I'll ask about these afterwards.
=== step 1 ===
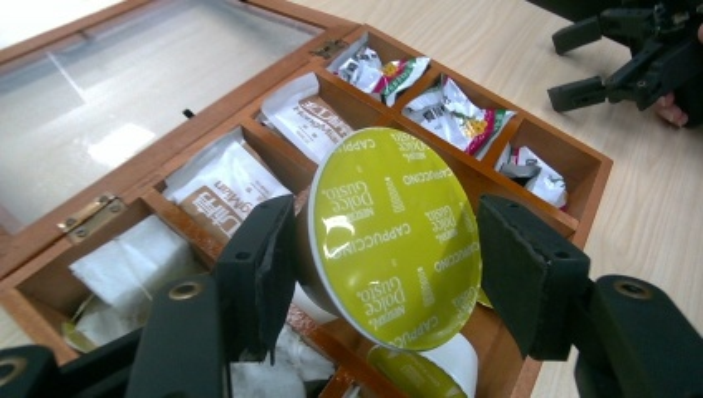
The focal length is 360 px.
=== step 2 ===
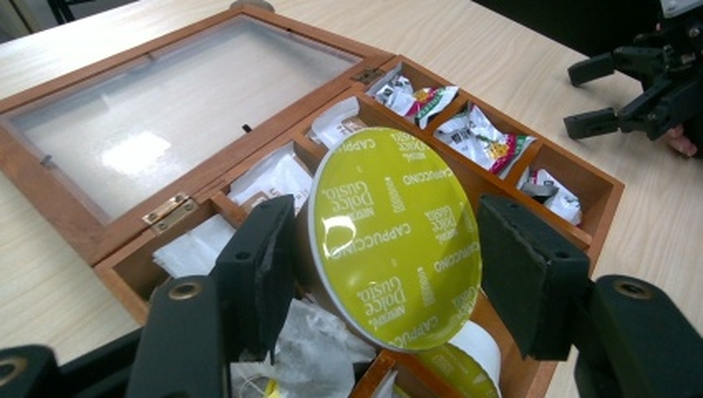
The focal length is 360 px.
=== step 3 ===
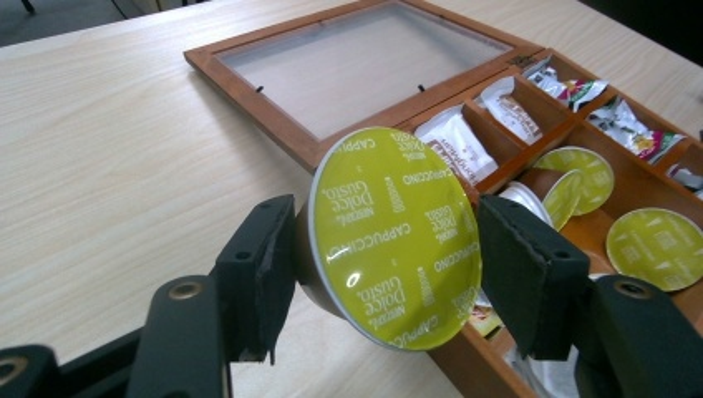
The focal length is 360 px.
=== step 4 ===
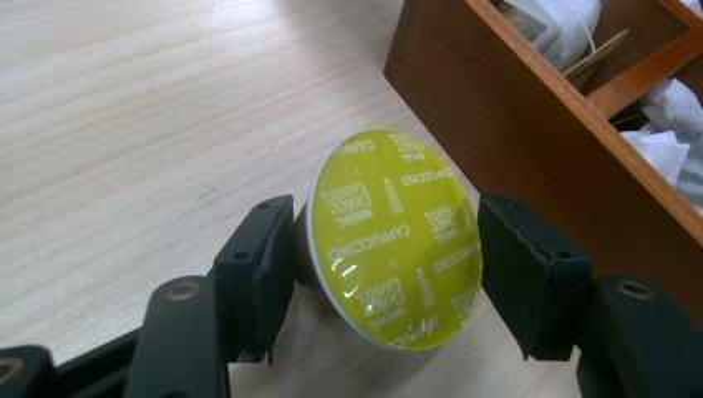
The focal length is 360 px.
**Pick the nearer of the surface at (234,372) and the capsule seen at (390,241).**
the capsule seen at (390,241)

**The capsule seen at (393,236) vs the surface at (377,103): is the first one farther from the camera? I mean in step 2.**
nope

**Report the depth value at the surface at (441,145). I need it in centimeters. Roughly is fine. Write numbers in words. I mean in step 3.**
twenty-five centimetres

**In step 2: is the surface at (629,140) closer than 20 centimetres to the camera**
nope

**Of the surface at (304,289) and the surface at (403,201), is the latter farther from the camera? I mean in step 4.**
nope

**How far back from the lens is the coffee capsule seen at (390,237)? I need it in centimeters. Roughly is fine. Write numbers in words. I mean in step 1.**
nine centimetres

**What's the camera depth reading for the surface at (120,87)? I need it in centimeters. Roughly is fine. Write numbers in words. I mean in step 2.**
thirty centimetres

